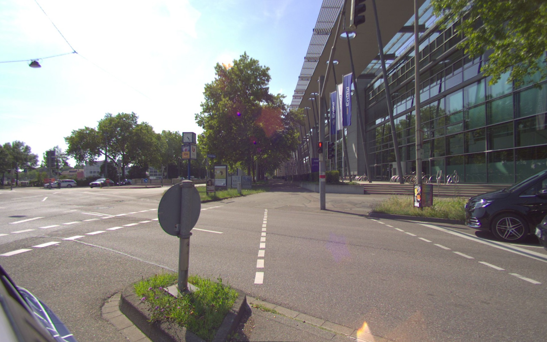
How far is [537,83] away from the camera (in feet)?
37.5

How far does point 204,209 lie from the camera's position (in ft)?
45.1

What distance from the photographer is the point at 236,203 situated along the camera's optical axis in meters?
16.5

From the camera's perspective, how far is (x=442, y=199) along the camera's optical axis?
1289 cm

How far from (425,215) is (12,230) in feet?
42.1

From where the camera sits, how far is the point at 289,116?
39023 mm

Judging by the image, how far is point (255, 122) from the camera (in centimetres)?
3997

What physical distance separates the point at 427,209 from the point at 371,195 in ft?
35.8

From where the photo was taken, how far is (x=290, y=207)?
1437 centimetres

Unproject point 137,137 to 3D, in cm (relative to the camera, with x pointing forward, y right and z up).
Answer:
(6540, -3042, 727)

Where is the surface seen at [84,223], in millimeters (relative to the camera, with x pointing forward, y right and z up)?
(9152, -5944, -1673)

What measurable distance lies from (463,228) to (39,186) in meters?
74.0

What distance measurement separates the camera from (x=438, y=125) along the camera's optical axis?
3280 cm

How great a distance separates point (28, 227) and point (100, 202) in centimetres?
967

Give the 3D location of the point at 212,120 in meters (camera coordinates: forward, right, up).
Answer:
(36.32, -7.20, 6.18)

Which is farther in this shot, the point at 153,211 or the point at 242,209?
the point at 242,209

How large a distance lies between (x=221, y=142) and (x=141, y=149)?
37.7 m

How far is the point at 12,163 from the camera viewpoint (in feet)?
204

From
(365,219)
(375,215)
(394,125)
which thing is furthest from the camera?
(394,125)

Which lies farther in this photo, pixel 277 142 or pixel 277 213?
pixel 277 142

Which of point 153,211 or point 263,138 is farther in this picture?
point 263,138

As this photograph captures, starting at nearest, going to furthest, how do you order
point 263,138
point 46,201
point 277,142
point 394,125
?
1. point 46,201
2. point 394,125
3. point 277,142
4. point 263,138

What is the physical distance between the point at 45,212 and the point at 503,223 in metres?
15.9
